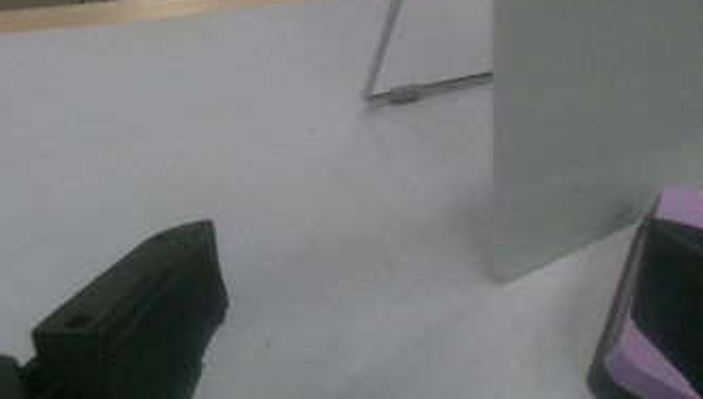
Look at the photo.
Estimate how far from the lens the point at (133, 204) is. 22.5 cm.
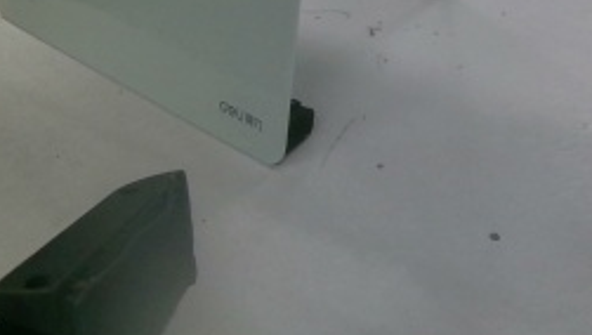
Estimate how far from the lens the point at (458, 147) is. 17.8 cm.
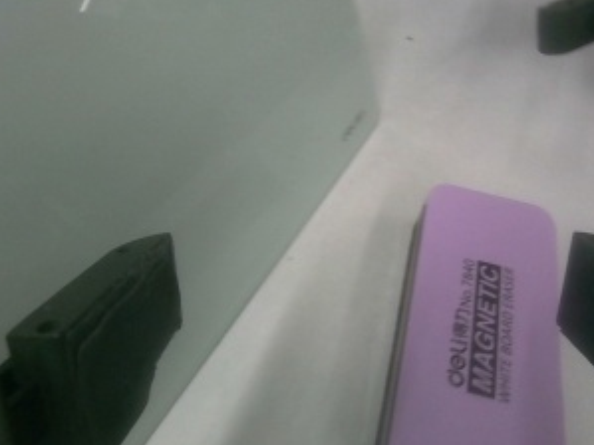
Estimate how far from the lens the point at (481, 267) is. 14.8 cm.
